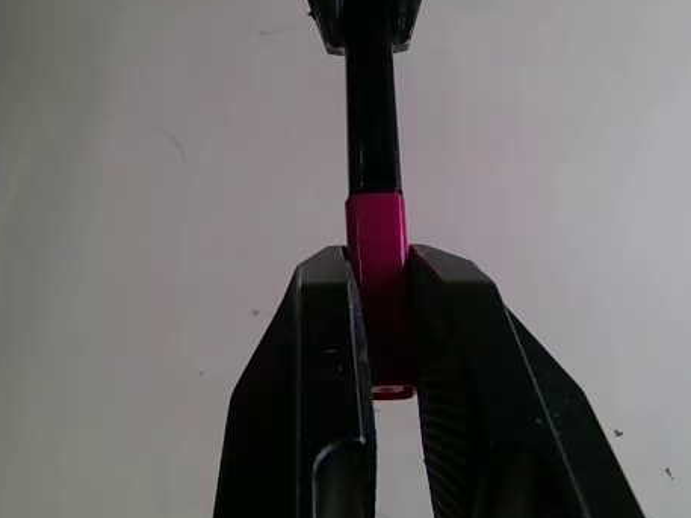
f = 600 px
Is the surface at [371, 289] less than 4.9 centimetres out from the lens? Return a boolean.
False
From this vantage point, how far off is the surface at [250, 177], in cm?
Approximately 21.9 centimetres.
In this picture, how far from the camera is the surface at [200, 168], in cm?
Maybe 21.5 centimetres.
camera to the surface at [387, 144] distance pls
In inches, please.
Its depth is about 4.1 inches.
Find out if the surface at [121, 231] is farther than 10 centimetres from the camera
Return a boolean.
True
